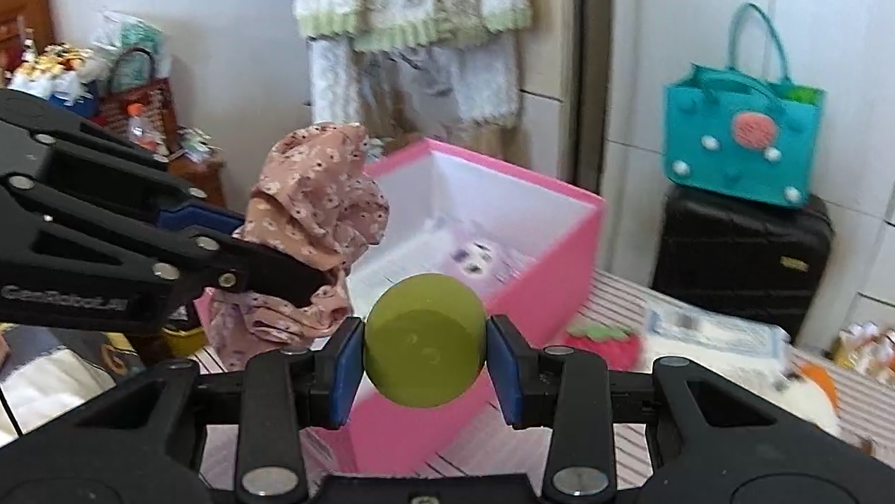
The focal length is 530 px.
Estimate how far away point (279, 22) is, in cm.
149.5
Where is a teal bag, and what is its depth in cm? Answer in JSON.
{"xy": [743, 146], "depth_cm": 78.0}
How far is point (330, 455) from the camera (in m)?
0.28
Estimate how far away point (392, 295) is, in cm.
15.7
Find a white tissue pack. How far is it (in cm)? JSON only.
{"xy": [713, 328], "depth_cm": 38.4}
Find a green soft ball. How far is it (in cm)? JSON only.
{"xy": [426, 339], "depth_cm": 14.7}
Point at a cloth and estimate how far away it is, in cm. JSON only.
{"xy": [309, 209], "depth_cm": 17.7}
